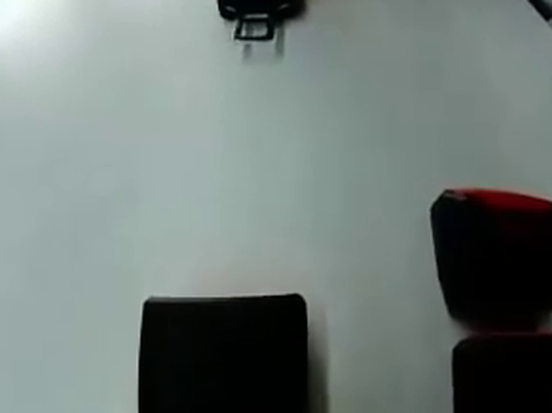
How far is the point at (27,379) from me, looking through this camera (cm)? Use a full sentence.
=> Seen from the camera, the point at (27,379) lies at a depth of 12.9cm.
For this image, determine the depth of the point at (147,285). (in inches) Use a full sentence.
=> The distance from the camera to the point at (147,285) is 5.8in.
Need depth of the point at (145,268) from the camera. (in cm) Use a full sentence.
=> The range from the camera to the point at (145,268) is 15.1cm.
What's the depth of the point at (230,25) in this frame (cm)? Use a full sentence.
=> Along the camera's viewing axis, the point at (230,25) is 23.0cm out.
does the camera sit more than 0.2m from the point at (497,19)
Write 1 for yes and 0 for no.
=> 1
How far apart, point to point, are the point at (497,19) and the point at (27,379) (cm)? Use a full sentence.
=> The point at (497,19) and the point at (27,379) are 35.5cm apart.
